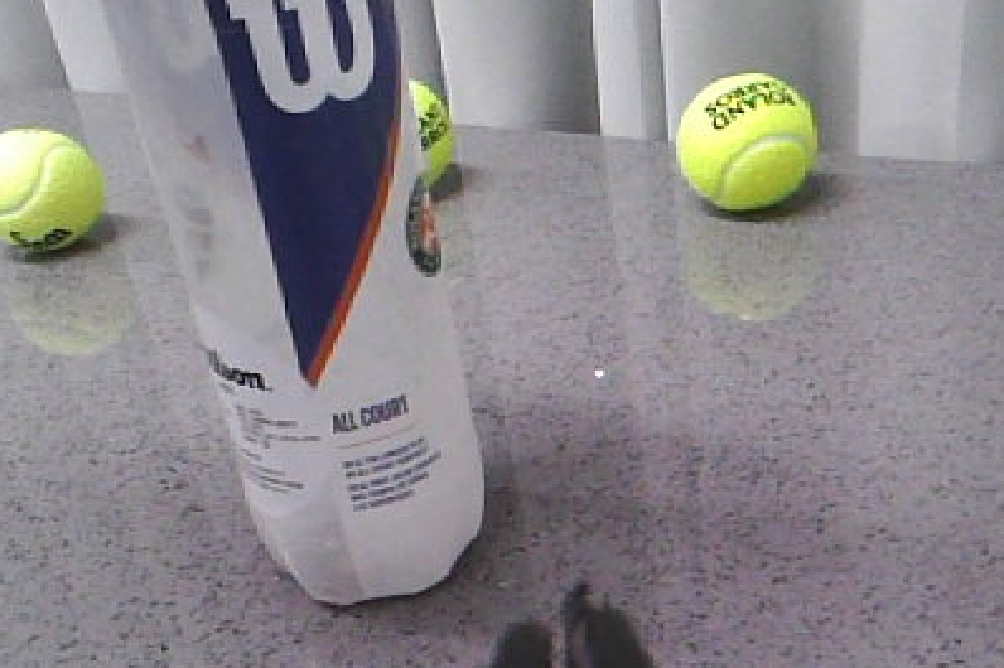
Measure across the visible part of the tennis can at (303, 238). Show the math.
Physical size ≈ 6.9 cm
Endpoints: (180, 262), (433, 213)
Apparent size = √((433 - 180)² + (262 - 213)²) = 258 px
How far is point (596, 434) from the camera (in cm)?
46.1
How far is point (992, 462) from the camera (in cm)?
41.6
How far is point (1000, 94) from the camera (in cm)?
63.4
